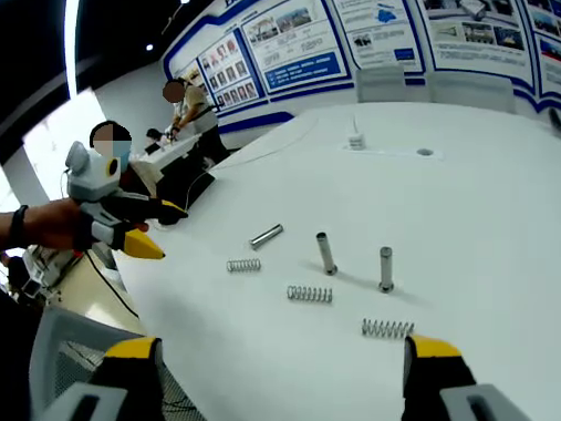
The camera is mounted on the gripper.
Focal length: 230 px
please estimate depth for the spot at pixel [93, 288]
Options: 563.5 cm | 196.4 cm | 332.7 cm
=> 196.4 cm
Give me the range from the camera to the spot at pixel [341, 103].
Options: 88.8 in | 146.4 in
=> 88.8 in
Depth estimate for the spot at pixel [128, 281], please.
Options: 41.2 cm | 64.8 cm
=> 41.2 cm
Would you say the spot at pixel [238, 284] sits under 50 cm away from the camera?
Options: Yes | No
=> Yes
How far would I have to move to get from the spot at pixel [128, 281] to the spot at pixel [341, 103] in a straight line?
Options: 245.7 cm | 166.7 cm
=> 245.7 cm
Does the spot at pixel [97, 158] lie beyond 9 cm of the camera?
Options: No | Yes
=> Yes
